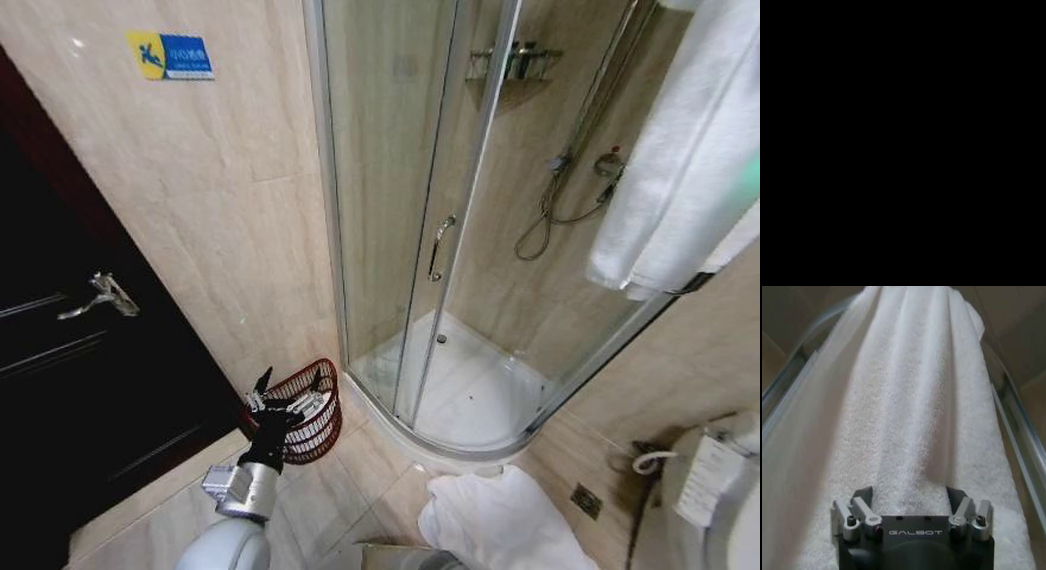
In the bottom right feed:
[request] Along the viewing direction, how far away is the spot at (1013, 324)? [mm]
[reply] about 892 mm
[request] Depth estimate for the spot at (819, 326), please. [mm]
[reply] about 559 mm
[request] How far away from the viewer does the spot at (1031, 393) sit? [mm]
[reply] about 1026 mm
